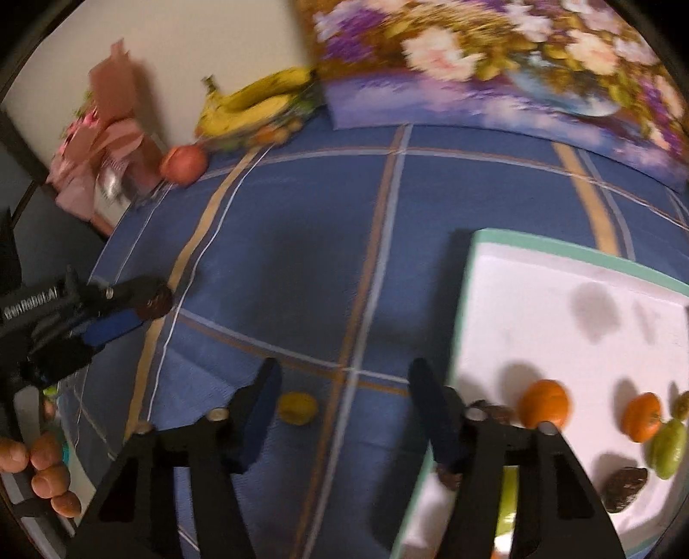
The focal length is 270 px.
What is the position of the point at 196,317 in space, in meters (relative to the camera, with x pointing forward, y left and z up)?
(0.237, 0.148, -0.022)

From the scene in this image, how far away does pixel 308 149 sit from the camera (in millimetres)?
301

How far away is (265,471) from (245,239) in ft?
0.722

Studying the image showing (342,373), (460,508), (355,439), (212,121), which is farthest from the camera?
(212,121)

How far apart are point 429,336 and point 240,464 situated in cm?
14.1

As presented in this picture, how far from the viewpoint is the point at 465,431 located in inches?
2.73

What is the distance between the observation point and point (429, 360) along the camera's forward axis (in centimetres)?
16.3

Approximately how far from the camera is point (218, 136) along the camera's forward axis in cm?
31.5

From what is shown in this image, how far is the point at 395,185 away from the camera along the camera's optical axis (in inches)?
9.05

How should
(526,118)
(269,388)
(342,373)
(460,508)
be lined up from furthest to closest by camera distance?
(526,118) → (342,373) → (269,388) → (460,508)

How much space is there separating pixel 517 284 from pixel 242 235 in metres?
0.261

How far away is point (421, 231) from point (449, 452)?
0.172 metres

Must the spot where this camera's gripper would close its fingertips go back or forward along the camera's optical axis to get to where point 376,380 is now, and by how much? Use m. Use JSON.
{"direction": "forward", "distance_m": 0.039}

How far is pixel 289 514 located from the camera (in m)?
0.139

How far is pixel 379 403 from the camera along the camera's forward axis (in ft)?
0.529

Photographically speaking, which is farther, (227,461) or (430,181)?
(430,181)

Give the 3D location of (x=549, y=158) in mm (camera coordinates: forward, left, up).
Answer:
(196, -228, 152)

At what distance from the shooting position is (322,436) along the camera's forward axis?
6.34 inches

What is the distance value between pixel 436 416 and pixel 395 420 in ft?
0.273

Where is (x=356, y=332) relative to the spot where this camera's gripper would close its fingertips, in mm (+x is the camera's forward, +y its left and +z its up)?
(57, -8, 10)

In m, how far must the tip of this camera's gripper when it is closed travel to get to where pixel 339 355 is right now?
0.054

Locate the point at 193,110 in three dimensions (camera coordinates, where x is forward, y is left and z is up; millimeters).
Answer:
(379, 309, 381)

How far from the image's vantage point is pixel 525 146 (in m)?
0.213

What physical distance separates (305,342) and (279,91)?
0.333 m

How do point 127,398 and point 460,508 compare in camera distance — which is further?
point 127,398

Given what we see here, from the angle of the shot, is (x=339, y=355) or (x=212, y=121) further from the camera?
(x=212, y=121)

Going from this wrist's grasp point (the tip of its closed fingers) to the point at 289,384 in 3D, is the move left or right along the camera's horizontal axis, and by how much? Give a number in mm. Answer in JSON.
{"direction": "left", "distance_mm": 40}
